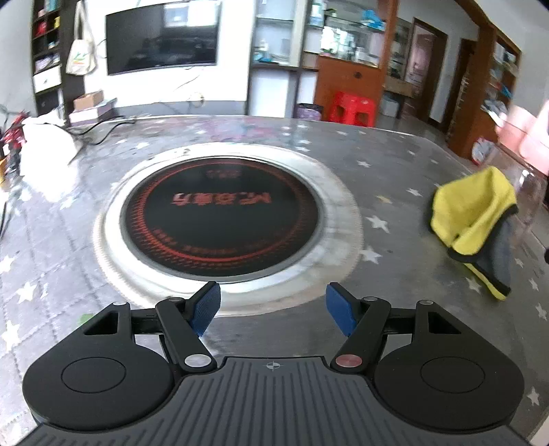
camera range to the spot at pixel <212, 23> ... 157 cm
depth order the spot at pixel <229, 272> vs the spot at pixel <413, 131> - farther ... the spot at pixel <413, 131>
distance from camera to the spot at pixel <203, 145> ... 39 cm
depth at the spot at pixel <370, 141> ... 51 cm
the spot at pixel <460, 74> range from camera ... 300 cm
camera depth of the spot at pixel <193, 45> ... 167 cm
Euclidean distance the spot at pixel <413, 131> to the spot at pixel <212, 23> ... 312 cm
